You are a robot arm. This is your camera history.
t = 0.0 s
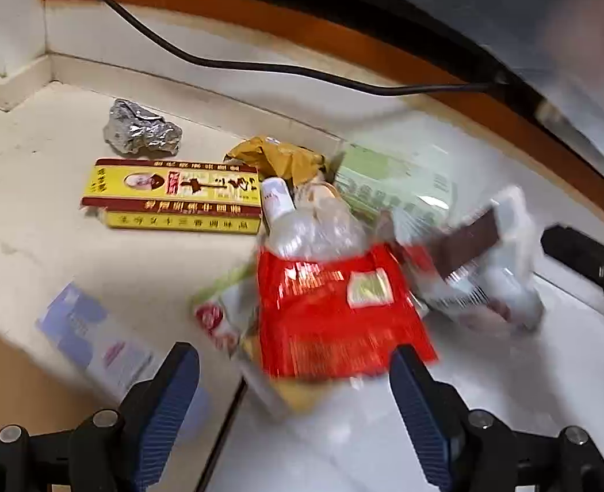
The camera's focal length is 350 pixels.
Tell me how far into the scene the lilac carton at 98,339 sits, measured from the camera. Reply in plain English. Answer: Approximately 165mm.
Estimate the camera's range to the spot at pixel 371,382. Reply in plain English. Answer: Roughly 231mm from the viewpoint.
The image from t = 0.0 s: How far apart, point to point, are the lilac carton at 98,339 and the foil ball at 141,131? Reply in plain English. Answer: That's roughly 186mm.
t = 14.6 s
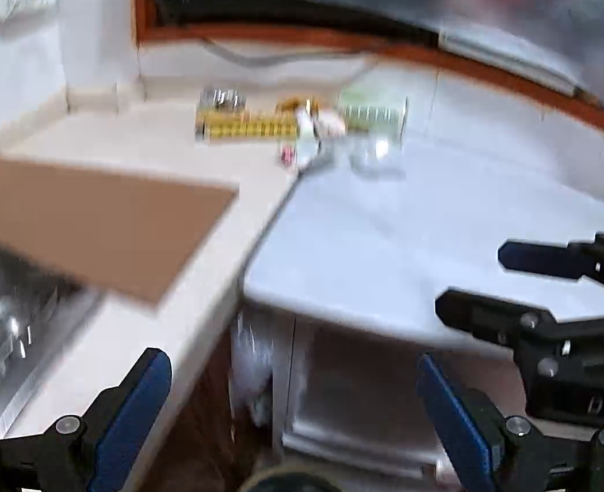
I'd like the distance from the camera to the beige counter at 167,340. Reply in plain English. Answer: Its depth is about 213mm.
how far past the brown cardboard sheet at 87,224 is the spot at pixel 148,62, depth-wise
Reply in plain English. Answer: 295mm farther.
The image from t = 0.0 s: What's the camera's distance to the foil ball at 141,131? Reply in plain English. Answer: Around 273mm.
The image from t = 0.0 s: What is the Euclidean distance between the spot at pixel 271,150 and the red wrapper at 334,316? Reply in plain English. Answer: Around 166mm, point to point.
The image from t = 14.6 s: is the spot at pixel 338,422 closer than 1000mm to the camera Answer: yes
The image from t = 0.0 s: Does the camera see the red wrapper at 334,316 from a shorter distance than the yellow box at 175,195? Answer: yes
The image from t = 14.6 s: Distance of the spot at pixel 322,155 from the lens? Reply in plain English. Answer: I'd estimate 444mm.
